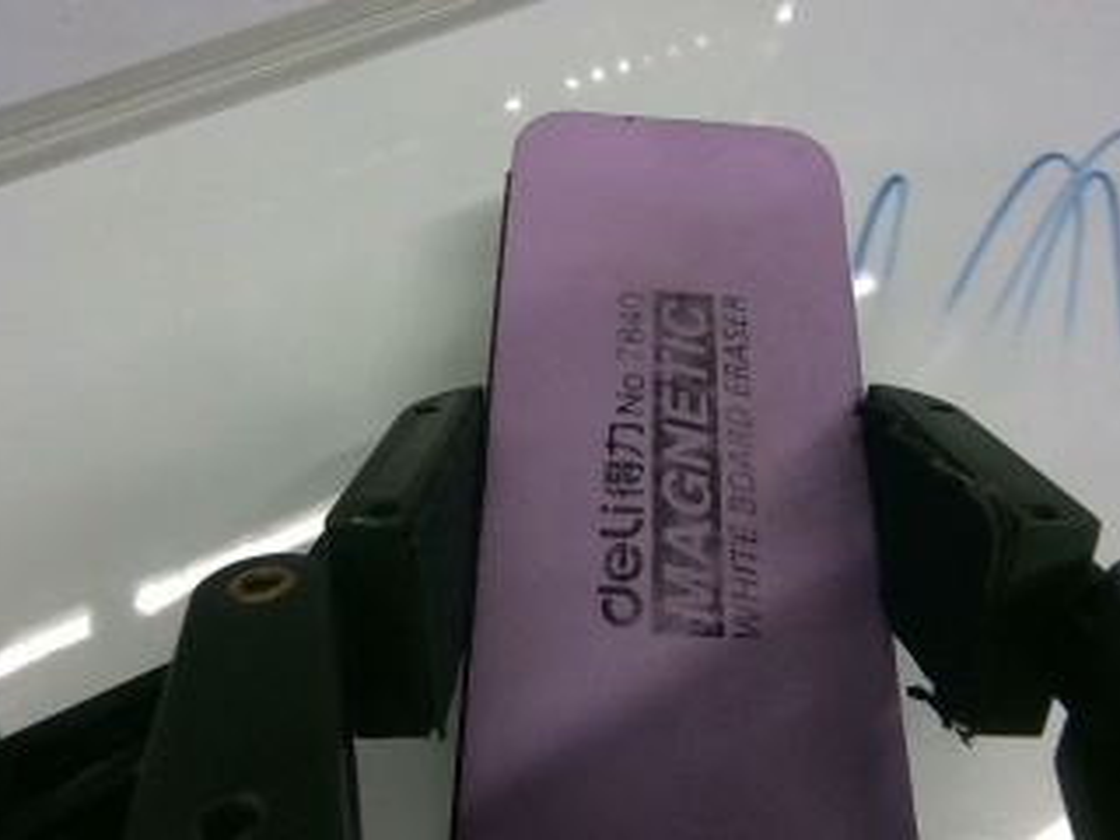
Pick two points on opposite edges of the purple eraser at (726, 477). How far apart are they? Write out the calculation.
Physical span ≈ 4.4 cm
Edge pixels: (488, 477), (866, 477)
Span in pixels = 866 − 488 = 378 px
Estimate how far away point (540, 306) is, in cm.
9.4
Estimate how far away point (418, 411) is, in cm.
9.2
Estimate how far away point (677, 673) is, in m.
0.08
